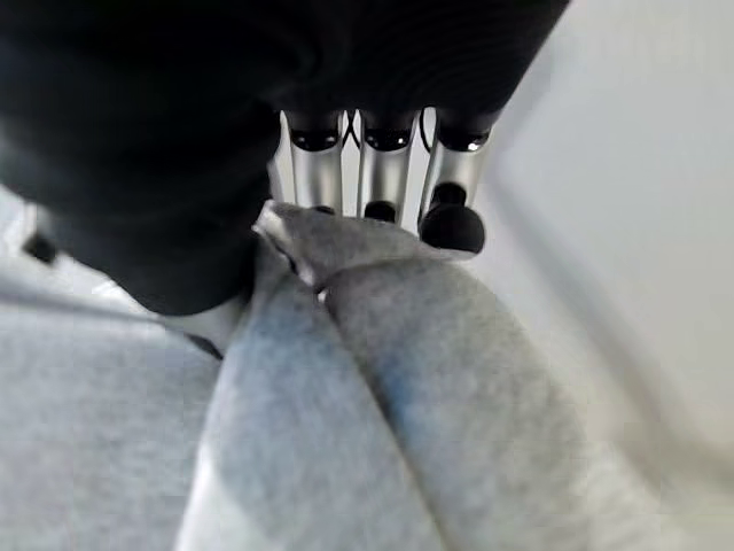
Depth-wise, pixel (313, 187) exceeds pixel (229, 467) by 7.3 cm.
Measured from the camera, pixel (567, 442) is 6.2 cm away.
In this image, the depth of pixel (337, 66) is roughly 6.3 cm.
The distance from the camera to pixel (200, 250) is 6.7 cm.
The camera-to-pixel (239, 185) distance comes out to 6.1 cm.
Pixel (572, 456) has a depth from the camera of 6.1 cm.
